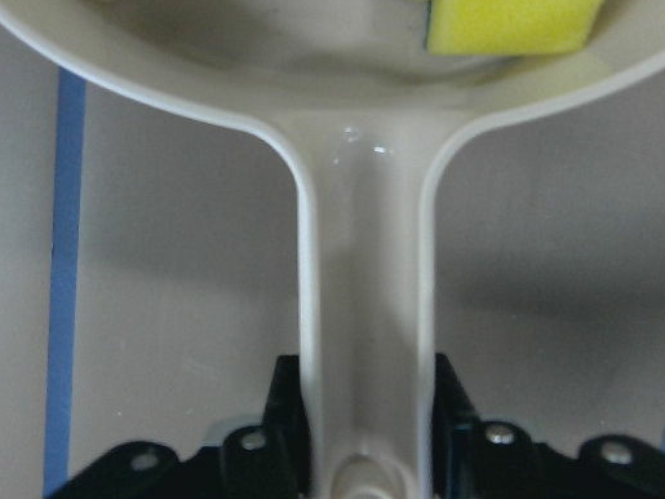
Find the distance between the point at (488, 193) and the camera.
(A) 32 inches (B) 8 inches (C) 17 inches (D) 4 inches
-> B
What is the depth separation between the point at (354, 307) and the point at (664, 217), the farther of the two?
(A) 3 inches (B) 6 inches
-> A
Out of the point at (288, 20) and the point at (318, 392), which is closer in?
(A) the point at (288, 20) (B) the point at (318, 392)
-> B
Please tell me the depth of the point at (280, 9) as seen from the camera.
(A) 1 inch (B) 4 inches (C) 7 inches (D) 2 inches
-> C
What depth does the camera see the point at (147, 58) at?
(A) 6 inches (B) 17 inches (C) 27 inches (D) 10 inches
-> A
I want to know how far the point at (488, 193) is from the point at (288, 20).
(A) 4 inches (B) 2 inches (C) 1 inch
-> A
